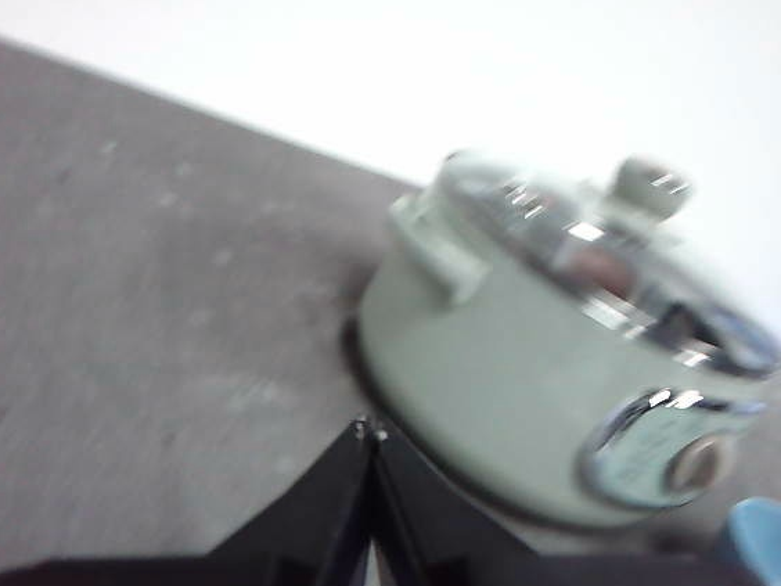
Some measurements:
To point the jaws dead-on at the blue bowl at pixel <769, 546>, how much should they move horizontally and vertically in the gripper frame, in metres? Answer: 0.249m right and 0.206m down.
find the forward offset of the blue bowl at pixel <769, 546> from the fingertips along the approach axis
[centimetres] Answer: About 20.2cm.
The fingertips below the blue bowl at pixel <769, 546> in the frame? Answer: No.
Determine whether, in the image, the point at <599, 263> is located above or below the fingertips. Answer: Above.
